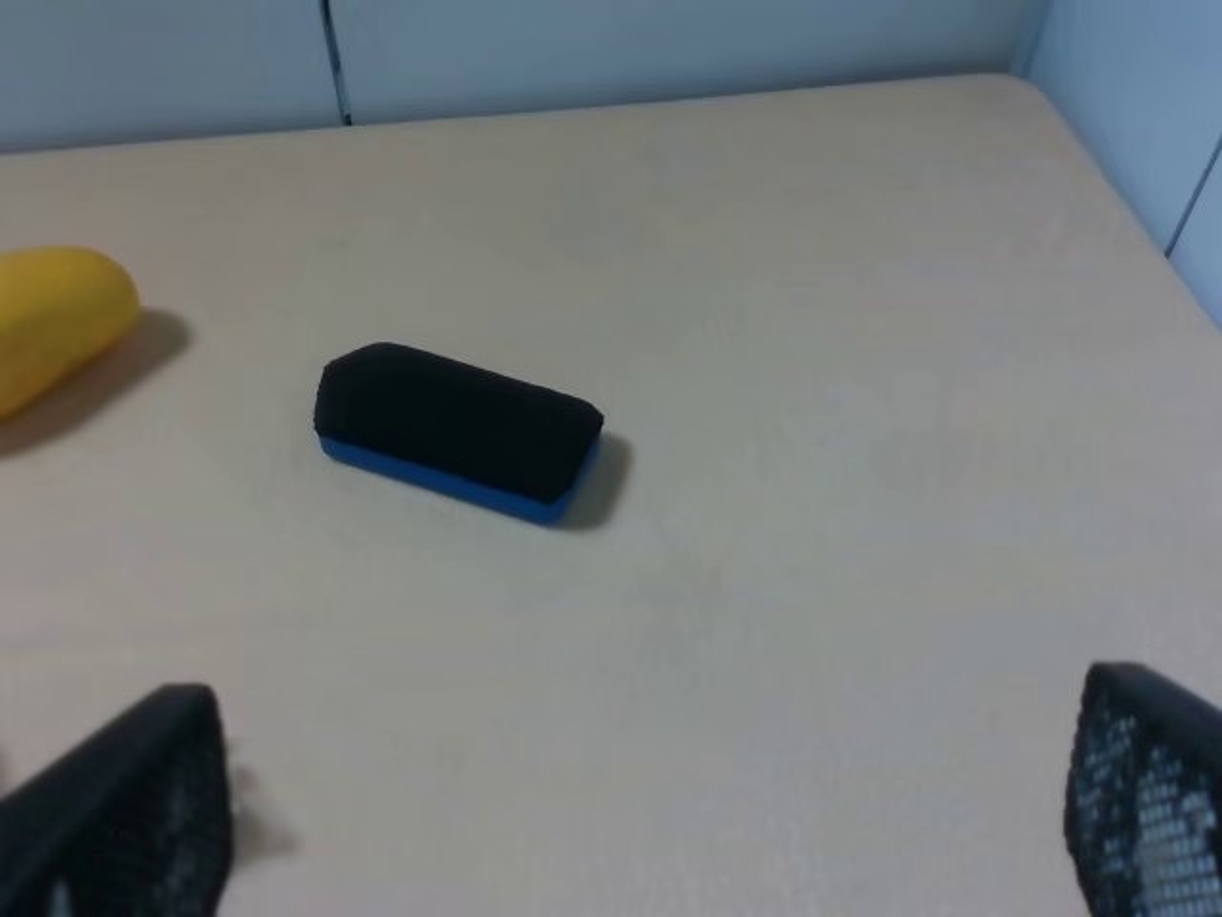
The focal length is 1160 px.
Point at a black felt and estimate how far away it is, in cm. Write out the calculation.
Pixel: (392, 400)
Edge pixels: (323, 378), (583, 457)
Size in pixels = √((583 − 323)² + (457 − 378)²) = 272 px
True size ≈ 11.6 cm
Distance from the camera = focal length × true size / size in pixels = 1160 × 11.6 / 272 = 49.5 cm
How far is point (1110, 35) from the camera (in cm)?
63.9
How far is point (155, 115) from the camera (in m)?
0.649
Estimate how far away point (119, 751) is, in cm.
9.3
